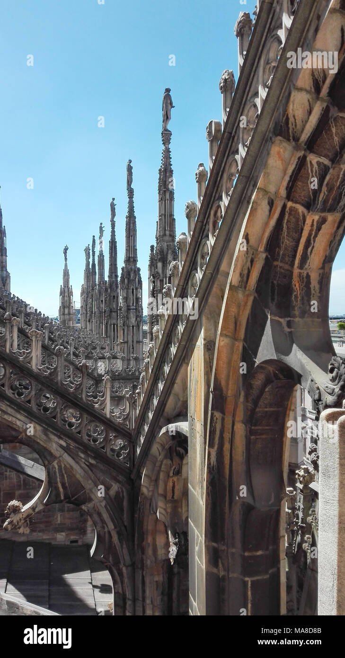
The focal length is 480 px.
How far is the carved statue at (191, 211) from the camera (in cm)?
441.6
